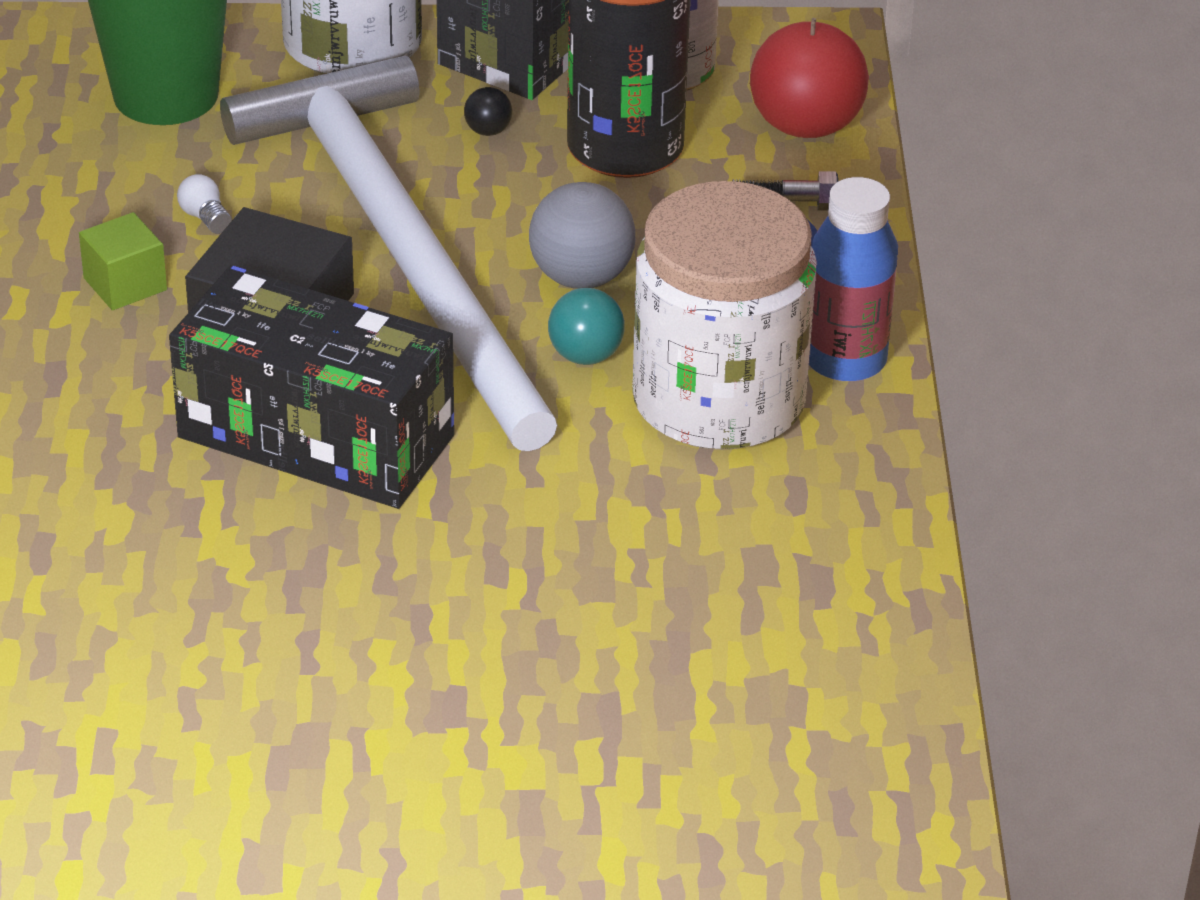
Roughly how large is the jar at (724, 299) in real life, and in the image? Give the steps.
True span: about 13.4 cm
Endpoints: (719, 449), (729, 181)
Span in the image = sqrt((729 - 719)^2 + (449 - 181)^2) = 268 px
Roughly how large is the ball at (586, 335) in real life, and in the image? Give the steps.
True span: about 3.9 cm
Endpoints: (586, 288), (586, 364)
Span in the image = 364 - 288 = 76 px
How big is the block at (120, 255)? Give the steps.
True span: about 4.4 cm
Endpoints: (108, 221), (137, 300)
Span in the image = sqrt((137 - 108)^2 + (300 - 221)^2) = 84 px
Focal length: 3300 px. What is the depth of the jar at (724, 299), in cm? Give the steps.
Distance from the camera = focal length * true span / span in the image = 3300 * 13.4 / 268 = 165.0 cm
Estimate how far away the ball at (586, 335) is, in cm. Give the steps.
Distance from the camera = focal length * true span / span in the image = 3300 * 3.9 / 76 = 169.3 cm
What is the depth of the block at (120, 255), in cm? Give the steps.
Distance from the camera = focal length * true span / span in the image = 3300 * 4.4 / 84 = 172.9 cm
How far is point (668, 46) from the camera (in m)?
1.78
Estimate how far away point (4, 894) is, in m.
1.44
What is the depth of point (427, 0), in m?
3.58
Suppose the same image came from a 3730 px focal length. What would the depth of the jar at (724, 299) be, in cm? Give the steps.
Distance from the camera = focal length * true span / span in the image = 3730 * 13.4 / 268 = 186.5 cm
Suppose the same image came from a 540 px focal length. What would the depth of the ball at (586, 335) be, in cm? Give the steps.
Distance from the camera = focal length * true span / span in the image = 540 * 3.9 / 76 = 27.7 cm
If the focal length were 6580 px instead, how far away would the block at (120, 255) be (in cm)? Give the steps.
Distance from the camera = focal length * true span / span in the image = 6580 * 4.4 / 84 = 344.7 cm
